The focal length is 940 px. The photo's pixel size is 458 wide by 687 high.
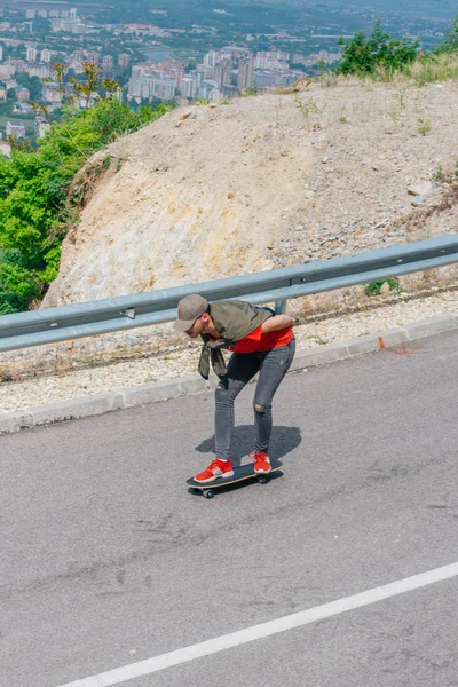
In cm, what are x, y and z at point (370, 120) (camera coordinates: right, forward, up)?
(276, 1833, 435)

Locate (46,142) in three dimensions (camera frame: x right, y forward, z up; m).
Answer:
(-4.53, 23.27, 4.98)

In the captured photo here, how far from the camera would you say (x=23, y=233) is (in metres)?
22.8

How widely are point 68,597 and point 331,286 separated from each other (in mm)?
5521

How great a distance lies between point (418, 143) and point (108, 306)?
32.1 ft

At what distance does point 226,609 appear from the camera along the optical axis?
5.70 metres

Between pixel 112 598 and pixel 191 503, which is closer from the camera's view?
pixel 112 598

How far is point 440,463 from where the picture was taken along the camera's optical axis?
7.54 meters

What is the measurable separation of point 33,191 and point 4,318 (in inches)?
587

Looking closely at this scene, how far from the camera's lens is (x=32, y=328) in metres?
8.90

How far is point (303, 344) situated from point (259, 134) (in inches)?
396

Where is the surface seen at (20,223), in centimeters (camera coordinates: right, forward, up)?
(-506, 2272, 290)

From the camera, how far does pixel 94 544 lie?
6.41 metres

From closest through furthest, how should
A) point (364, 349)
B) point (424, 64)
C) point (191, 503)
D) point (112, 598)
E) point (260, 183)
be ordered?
point (112, 598) < point (191, 503) < point (364, 349) < point (260, 183) < point (424, 64)

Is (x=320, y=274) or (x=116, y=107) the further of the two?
(x=116, y=107)

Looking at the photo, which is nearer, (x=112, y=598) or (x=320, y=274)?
(x=112, y=598)

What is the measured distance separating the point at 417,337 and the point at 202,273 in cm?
767

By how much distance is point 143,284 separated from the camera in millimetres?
18500

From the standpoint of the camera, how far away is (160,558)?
6246 millimetres

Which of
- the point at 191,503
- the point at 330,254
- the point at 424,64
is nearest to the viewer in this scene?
the point at 191,503

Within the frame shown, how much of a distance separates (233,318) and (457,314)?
4722 millimetres

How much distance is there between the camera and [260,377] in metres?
7.08

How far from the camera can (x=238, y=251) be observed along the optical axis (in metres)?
16.9
